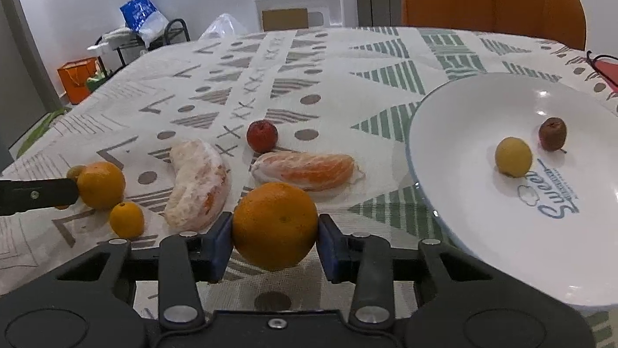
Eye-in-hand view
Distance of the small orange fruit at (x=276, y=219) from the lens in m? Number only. 0.119
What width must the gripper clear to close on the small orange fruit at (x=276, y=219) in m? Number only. 0.033
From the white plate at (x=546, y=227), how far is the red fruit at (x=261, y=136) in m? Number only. 0.209
